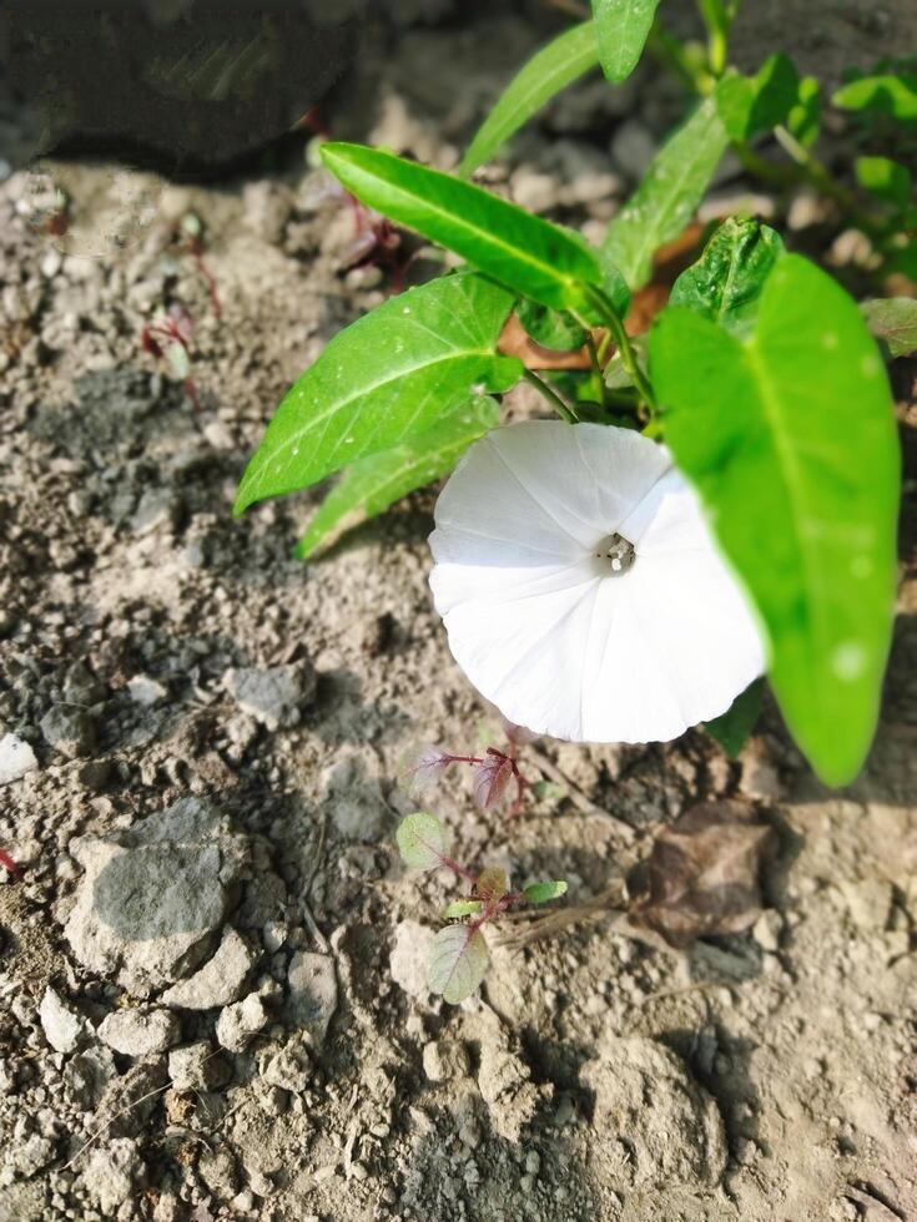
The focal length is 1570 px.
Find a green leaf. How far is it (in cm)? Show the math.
Location: (796, 490)
Endpoints: (774, 269), (852, 774)
Apparent size = √((852 − 774)² + (774 − 269)²) = 511 px
True size ≈ 6.9 cm
Depth = focal length × true size / apparent size = 1570 × 6.9 / 511 = 21.2 cm
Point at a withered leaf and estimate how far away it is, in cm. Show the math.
Location: (705, 874)
Endpoints: (660, 933), (751, 811)
Apparent size = √((751 − 660)² + (933 − 811)²) = 152 px
True size ≈ 3.0 cm
Depth = focal length × true size / apparent size = 1570 × 3.0 / 152 = 31.0 cm
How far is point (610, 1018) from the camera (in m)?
0.291
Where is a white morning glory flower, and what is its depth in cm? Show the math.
Location: (588, 585)
Endpoints: (468, 450), (708, 720)
Apparent size = √((708 − 468)² + (720 − 450)²) = 361 px
True size ≈ 6.3 cm
Depth = focal length × true size / apparent size = 1570 × 6.3 / 361 = 27.4 cm
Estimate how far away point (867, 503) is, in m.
0.208
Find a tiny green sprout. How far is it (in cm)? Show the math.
Location: (468, 913)
Endpoints: (433, 816), (480, 980)
Apparent size = √((480 − 433)² + (980 − 816)²) = 171 px
True size ≈ 3.1 cm
Depth = focal length × true size / apparent size = 1570 × 3.1 / 171 = 28.5 cm
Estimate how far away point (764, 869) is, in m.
0.309
